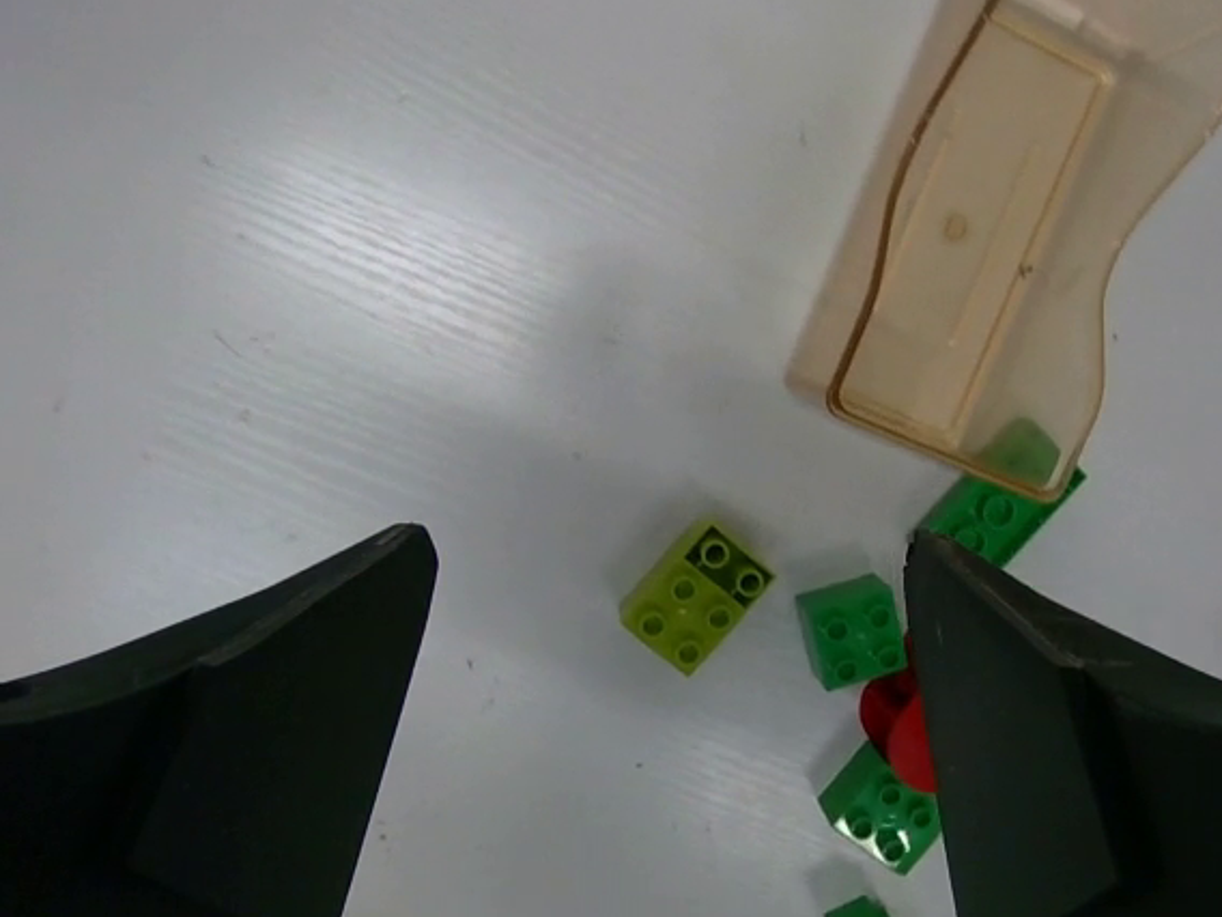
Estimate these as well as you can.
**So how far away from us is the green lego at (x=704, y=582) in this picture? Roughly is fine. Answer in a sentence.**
In camera coordinates, the green lego at (x=704, y=582) has a depth of 0.29 m.

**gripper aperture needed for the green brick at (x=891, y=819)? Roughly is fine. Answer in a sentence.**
A gripper closing on the green brick at (x=891, y=819) needs an opening of about 0.03 m.

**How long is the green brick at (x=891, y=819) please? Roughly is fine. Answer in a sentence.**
From one end to the other, the green brick at (x=891, y=819) is roughly 0.04 m.

